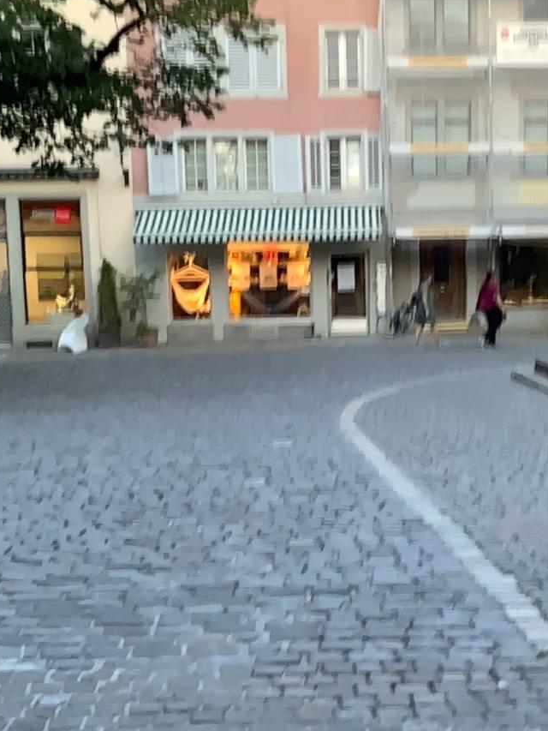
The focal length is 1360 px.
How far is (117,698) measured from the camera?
4004 millimetres

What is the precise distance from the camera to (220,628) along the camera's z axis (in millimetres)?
4726

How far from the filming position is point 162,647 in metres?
4.51

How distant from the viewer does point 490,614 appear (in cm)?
478
